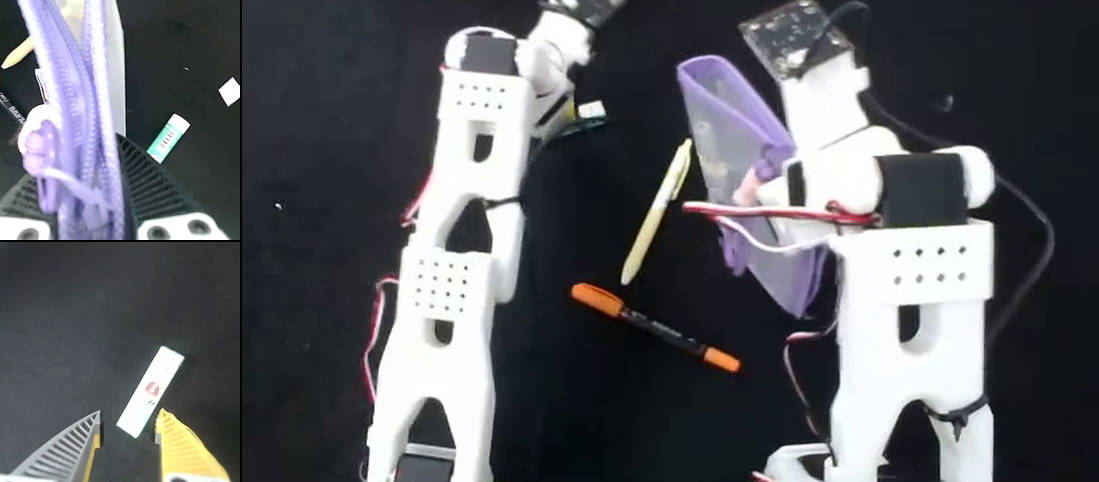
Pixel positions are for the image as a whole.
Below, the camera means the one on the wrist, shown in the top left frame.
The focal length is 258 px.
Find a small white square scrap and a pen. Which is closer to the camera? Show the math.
Small white square scrap: at (231, 92), depth ≈ 29.0 cm
Pen: at (22, 55), depth ≈ 26.3 cm
Compare the depths: 26.3 < 29.0
Closer to the camera: pen
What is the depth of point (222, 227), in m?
0.299
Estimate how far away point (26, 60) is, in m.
0.268
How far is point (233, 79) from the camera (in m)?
0.289
